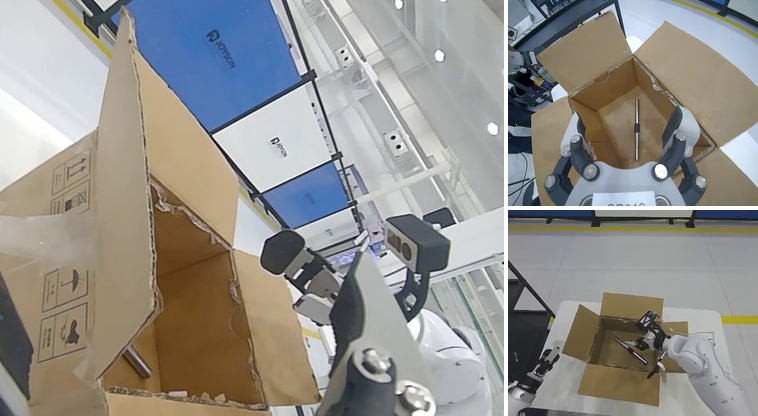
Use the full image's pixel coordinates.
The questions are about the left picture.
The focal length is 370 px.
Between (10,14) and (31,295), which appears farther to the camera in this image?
(10,14)

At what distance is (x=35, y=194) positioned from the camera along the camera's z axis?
0.32 meters

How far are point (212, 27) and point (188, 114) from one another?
7.777ft

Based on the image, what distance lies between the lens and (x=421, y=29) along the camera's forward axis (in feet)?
26.62

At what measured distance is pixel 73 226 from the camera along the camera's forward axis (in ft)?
0.78

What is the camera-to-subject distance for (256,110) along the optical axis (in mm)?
3348

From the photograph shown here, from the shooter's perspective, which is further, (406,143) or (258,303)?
(406,143)

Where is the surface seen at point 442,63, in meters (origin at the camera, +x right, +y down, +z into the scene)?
(3.612, -2.779, 8.060)

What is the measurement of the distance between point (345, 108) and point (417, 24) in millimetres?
2415

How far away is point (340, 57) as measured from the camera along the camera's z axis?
7397mm

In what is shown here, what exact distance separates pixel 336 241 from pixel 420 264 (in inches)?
241.83

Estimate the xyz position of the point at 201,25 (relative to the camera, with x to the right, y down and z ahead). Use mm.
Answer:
(-342, -1227, 2537)

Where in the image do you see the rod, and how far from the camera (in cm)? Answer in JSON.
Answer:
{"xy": [134, 362], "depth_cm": 47.5}

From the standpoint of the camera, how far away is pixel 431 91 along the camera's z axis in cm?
810.9

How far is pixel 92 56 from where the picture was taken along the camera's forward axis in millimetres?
2129

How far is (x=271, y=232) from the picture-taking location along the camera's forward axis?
4722 millimetres

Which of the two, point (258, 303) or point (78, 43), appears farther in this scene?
point (78, 43)
